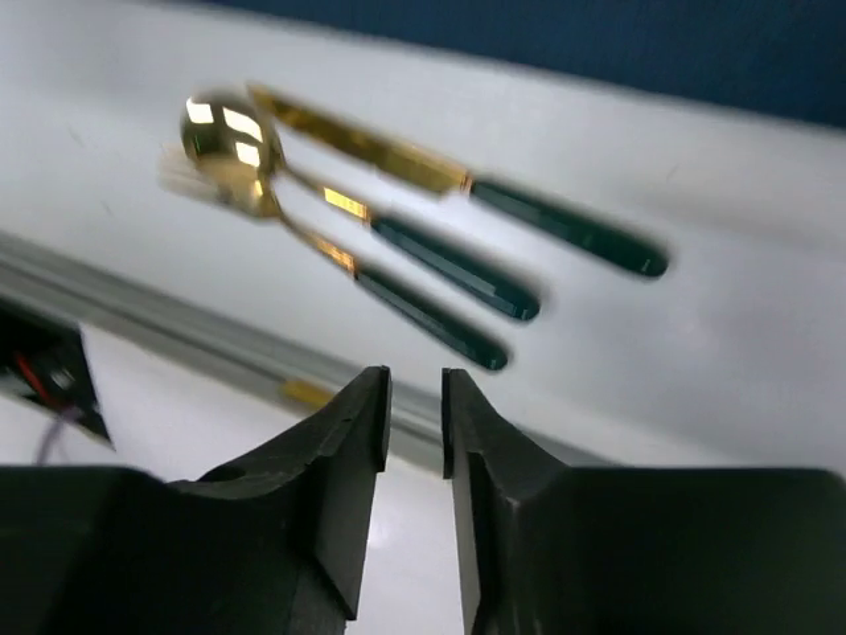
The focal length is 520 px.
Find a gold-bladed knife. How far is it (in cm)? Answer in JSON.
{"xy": [627, 250], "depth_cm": 20.2}
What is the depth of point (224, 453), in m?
0.363
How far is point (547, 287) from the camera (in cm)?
22.6
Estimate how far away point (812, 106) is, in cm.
16.2
